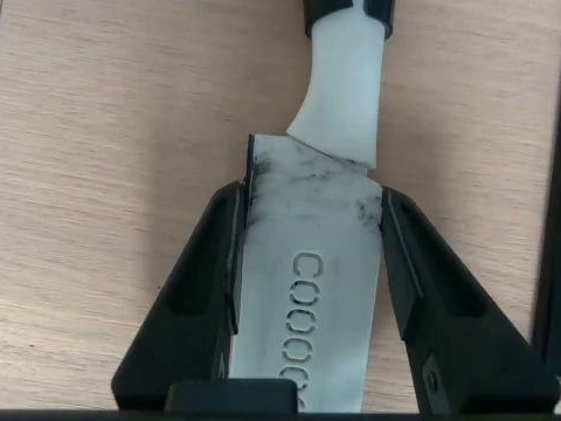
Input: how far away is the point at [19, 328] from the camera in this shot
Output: 0.122 m
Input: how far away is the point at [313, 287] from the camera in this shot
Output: 0.116 m
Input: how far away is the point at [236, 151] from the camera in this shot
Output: 0.122 m
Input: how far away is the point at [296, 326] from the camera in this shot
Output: 0.115 m
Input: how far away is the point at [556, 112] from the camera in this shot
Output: 0.126 m
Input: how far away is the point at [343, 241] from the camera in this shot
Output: 0.117 m
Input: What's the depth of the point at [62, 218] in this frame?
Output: 0.120 m
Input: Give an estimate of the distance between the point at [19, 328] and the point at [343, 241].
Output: 0.107 m
